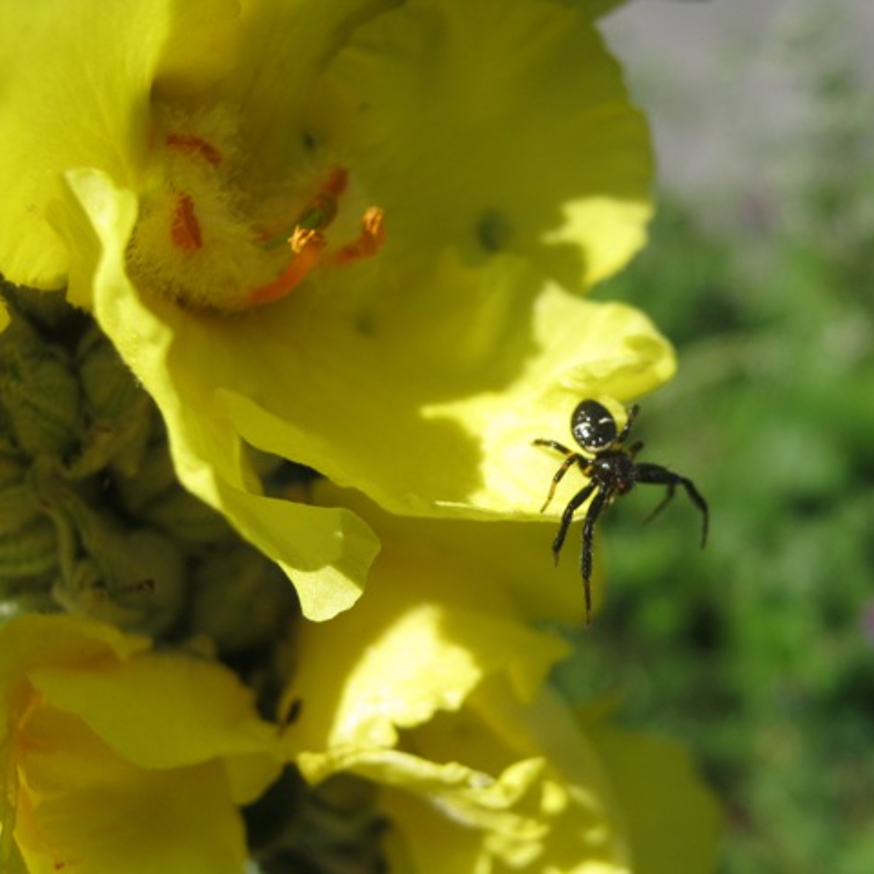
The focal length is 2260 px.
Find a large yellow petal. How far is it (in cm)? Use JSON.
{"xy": [363, 390], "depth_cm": 12.5}
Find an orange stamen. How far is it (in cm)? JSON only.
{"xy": [292, 272], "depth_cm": 12.1}
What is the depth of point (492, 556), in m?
0.130
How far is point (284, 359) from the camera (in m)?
0.124
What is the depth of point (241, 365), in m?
0.120
